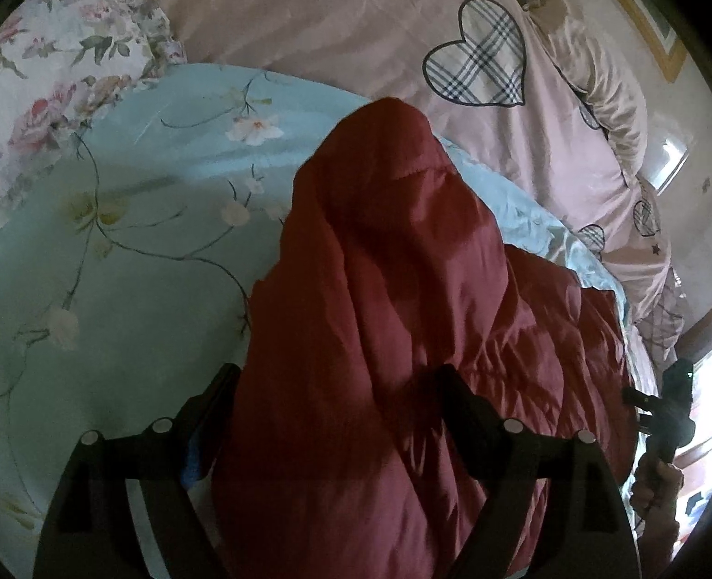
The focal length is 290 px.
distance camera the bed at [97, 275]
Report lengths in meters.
The bed at [97, 275] lies at roughly 0.15 meters from the camera.

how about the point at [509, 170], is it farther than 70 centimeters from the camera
No.

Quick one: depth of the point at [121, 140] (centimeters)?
The point at [121, 140] is at a depth of 20 centimeters.

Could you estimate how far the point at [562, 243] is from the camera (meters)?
From the viewpoint of this photo, the point at [562, 243] is 0.49 meters away.

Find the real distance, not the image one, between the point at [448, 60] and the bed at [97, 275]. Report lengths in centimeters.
The estimated distance from the bed at [97, 275] to the point at [448, 60] is 50 centimeters.

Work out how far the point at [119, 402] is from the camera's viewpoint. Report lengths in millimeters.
The distance from the camera to the point at [119, 402] is 121 millimeters.

